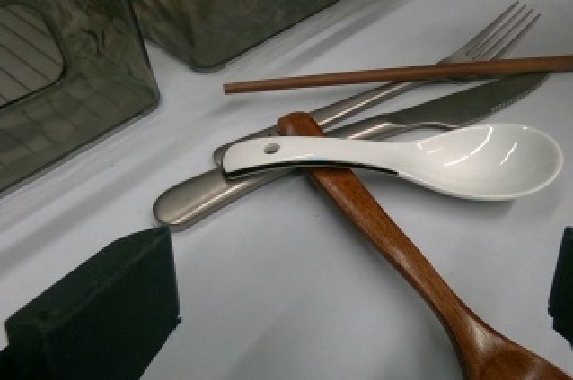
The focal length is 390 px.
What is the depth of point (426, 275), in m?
0.126
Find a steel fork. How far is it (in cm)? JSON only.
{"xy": [476, 45], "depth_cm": 23.9}
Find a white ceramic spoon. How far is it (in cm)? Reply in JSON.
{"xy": [449, 162], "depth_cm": 16.1}
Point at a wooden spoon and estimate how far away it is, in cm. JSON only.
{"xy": [415, 269], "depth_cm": 12.7}
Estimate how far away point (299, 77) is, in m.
0.189
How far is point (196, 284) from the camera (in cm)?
13.4
